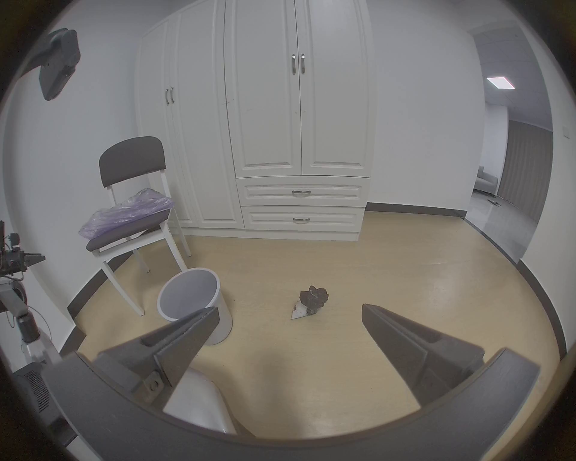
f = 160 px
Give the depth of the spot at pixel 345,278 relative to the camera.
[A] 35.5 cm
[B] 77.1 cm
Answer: B
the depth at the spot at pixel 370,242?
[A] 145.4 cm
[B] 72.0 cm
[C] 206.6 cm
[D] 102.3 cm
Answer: D
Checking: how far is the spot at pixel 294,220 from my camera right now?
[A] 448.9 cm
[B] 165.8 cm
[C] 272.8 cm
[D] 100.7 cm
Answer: D
